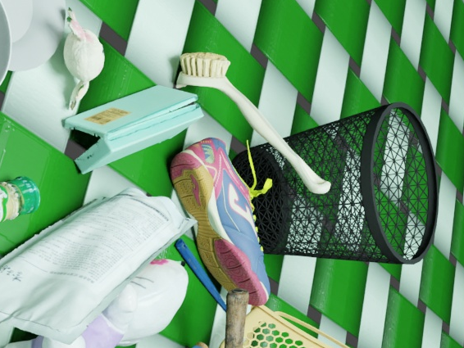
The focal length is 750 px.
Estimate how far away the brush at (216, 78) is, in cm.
98.7
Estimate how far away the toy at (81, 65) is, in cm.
86.0
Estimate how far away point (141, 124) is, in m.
0.885
